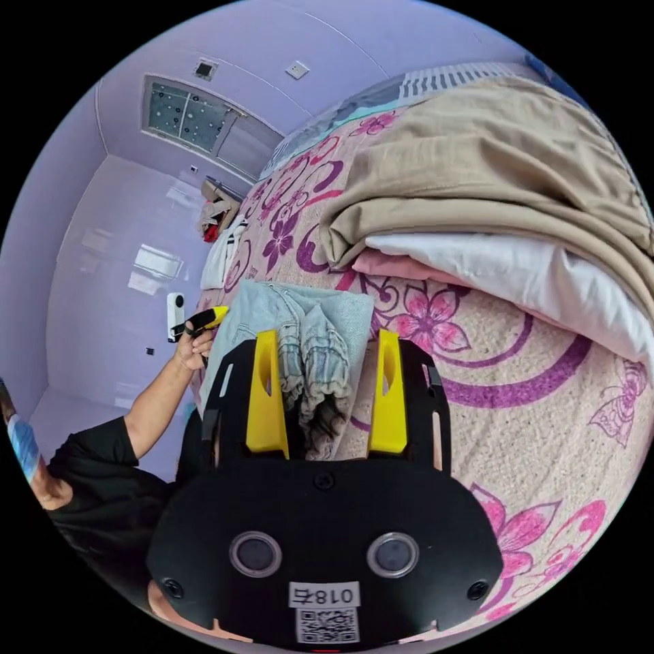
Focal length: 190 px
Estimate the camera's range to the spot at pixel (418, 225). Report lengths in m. around 0.110 metres
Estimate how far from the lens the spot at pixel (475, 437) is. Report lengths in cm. around 10.7 centimetres
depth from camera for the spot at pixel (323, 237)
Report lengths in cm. around 20.9 centimetres
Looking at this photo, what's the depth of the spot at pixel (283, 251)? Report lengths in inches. around 14.9 inches
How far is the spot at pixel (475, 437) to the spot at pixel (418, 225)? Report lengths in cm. around 16.0 centimetres
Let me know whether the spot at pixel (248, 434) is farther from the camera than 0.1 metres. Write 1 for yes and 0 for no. 0
